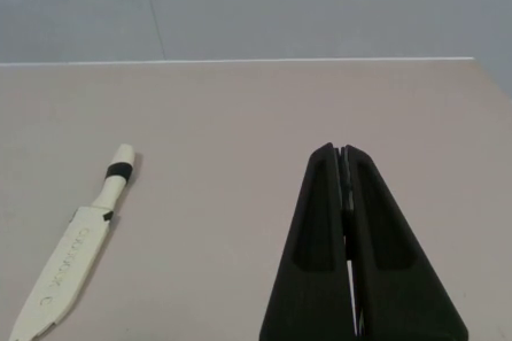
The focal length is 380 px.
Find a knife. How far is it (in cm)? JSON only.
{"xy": [72, 250], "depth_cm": 32.8}
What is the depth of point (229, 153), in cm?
43.2
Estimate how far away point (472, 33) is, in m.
0.708
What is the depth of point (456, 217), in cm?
35.7
